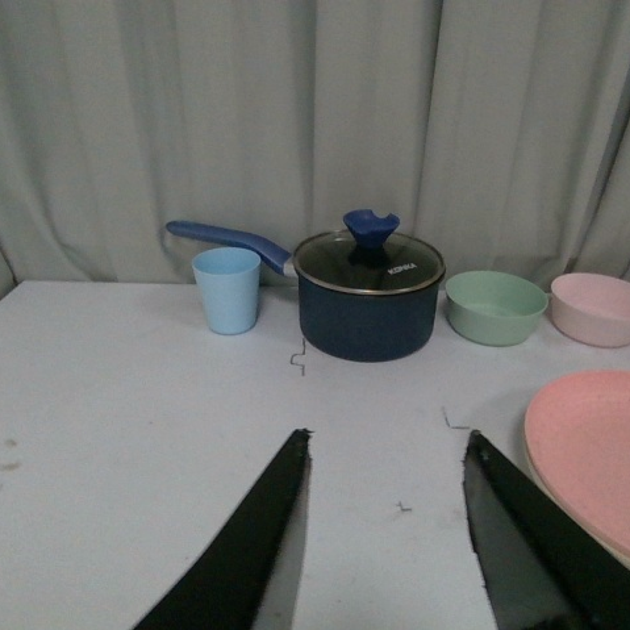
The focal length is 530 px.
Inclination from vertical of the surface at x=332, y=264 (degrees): 85
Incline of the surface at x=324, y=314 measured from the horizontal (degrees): 84
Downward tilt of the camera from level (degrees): 30
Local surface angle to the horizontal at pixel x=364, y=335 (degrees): 84
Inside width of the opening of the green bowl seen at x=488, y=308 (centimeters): 11
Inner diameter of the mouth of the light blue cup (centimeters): 7
